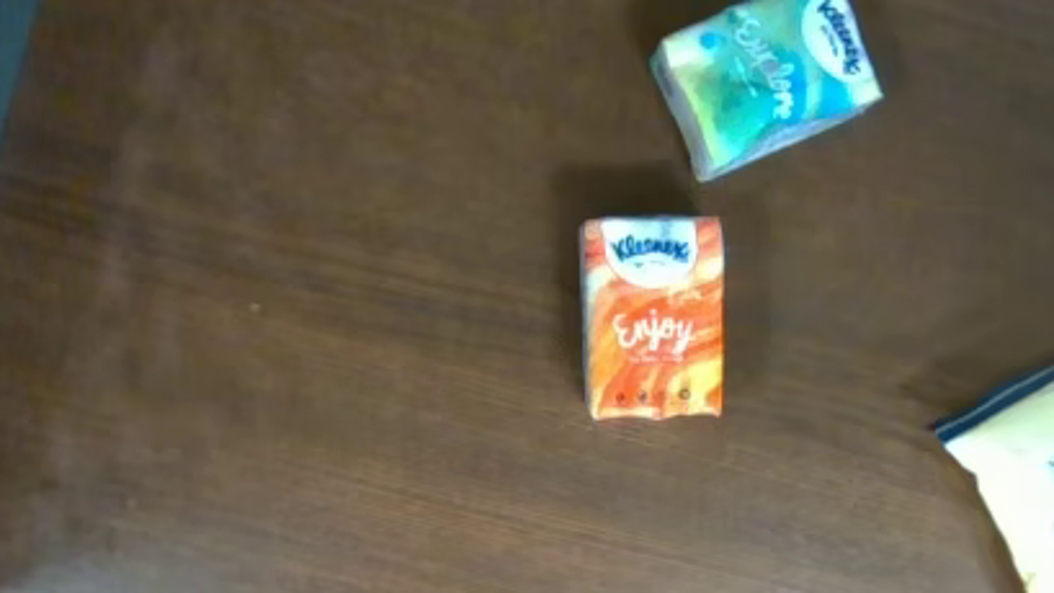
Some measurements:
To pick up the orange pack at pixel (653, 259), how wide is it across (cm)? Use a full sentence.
The real width of the orange pack at pixel (653, 259) is roughly 5.0 cm.
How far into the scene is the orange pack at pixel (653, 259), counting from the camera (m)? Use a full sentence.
In camera coordinates, the orange pack at pixel (653, 259) has a depth of 0.308 m.
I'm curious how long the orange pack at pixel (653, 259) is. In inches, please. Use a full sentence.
Lengthwise, the orange pack at pixel (653, 259) comes in at around 2.9 in.
